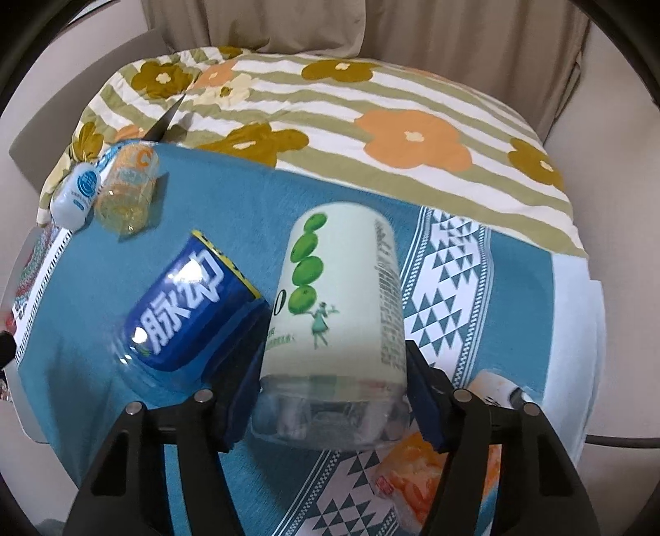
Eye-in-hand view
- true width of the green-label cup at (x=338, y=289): 5.3 cm
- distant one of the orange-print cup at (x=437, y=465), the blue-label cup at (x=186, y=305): the blue-label cup
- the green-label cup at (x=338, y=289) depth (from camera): 9.3 cm
